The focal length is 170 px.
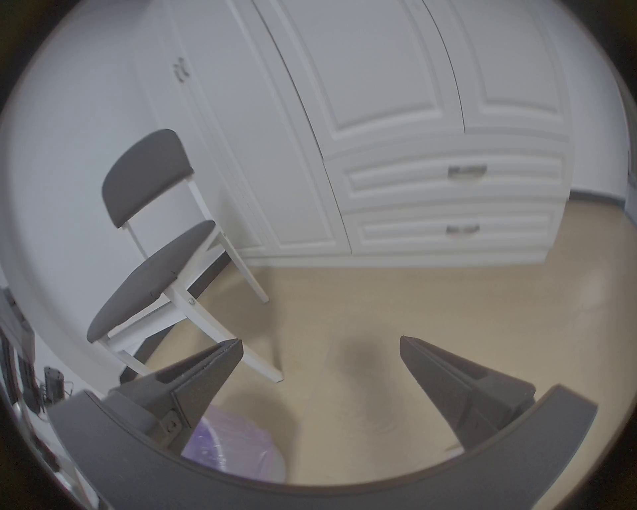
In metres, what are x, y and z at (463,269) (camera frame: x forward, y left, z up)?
(0.510, -0.530, -0.052)

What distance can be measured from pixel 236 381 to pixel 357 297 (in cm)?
52.2

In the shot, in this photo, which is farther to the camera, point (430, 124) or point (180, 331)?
point (180, 331)

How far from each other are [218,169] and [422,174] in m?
0.774

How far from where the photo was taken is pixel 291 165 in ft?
1.736

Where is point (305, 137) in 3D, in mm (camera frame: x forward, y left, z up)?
(450, 37, 349)

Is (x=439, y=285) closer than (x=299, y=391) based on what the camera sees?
No

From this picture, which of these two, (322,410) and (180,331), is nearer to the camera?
(322,410)

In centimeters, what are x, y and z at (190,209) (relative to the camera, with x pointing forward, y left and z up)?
(97.2, 85.4, 30.9)

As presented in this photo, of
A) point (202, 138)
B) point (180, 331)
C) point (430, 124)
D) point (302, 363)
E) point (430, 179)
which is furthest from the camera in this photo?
point (180, 331)

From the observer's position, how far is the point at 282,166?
0.541 meters

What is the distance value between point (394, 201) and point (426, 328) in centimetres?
38.4

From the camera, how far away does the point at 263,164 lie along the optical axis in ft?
1.835

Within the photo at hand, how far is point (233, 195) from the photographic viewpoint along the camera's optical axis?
706 mm

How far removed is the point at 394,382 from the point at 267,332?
46.8 cm

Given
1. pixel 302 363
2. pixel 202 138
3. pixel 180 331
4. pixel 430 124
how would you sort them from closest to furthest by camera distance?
pixel 430 124, pixel 302 363, pixel 202 138, pixel 180 331

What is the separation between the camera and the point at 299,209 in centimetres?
63.5

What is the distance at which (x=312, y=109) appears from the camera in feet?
1.274

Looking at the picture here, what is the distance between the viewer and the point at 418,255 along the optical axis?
1.902 feet

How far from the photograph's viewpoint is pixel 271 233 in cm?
78.5

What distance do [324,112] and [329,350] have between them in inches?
26.89

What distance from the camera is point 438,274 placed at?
1.782ft

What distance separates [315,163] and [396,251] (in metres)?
0.413
